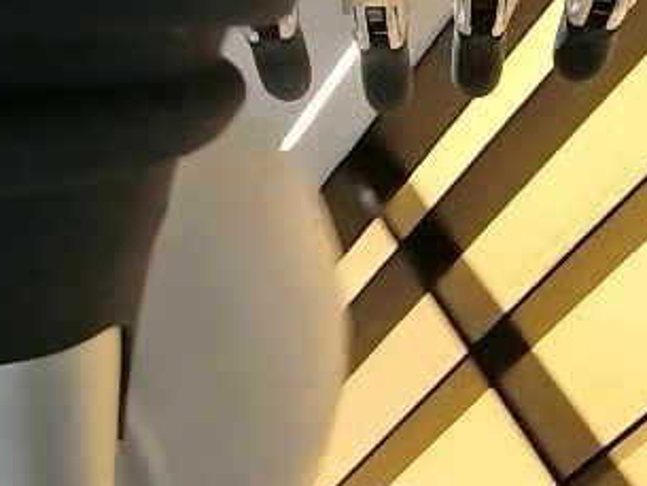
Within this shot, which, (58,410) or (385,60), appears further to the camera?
(385,60)

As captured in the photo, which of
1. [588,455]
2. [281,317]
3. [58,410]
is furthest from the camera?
[588,455]

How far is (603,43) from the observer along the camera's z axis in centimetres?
15.3

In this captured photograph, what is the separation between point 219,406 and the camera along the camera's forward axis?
152 mm

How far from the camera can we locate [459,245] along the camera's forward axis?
36.34 inches

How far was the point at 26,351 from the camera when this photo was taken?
7.5 cm

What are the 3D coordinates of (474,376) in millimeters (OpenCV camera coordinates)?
(204, 181, 878)

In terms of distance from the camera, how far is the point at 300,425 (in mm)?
165

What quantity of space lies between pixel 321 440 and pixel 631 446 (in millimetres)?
694

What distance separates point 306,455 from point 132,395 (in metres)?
0.050

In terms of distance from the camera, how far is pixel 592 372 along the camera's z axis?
2.557 ft

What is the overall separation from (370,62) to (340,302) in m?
0.074

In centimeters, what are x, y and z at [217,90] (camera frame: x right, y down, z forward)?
(-1.0, -1.5, 6.9)

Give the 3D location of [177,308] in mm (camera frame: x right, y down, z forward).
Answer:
(-30, 14, 141)

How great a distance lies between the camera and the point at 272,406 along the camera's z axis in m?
0.159

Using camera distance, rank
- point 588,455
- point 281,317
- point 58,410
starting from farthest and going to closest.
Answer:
1. point 588,455
2. point 281,317
3. point 58,410

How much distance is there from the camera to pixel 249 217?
5.71 inches

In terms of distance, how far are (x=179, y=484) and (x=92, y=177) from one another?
0.355 ft

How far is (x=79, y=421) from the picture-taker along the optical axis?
0.084m

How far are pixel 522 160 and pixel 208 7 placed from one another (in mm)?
864

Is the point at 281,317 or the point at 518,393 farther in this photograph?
the point at 518,393

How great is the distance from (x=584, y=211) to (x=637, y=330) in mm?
162

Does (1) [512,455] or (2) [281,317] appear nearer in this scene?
(2) [281,317]
